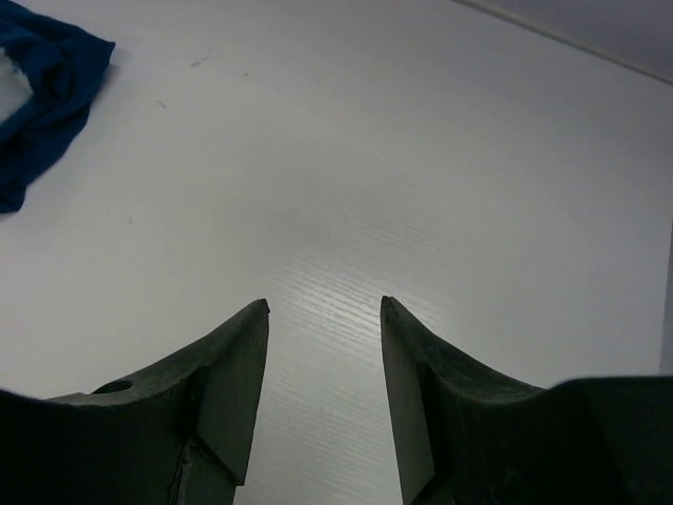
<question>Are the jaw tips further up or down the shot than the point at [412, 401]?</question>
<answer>In the shot, the jaw tips appear further up.</answer>
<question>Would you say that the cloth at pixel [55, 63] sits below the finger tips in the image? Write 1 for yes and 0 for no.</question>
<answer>0.</answer>
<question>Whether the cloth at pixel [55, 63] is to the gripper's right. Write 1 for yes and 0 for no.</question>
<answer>0</answer>
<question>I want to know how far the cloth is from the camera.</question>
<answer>Estimated at 30.7 cm.</answer>
